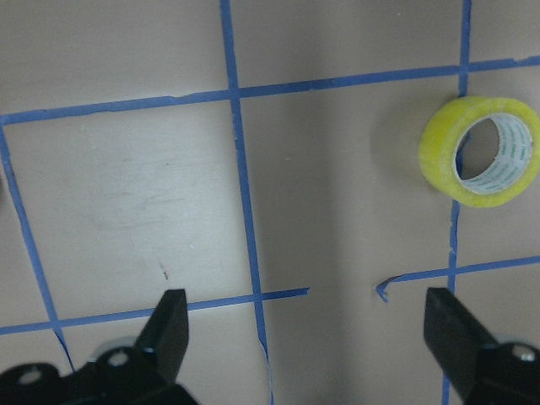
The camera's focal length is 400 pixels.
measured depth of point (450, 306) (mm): 126
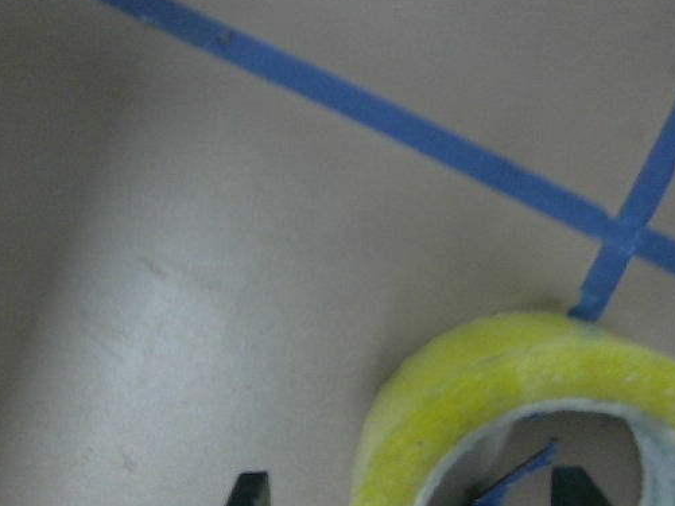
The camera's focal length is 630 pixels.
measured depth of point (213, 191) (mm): 198
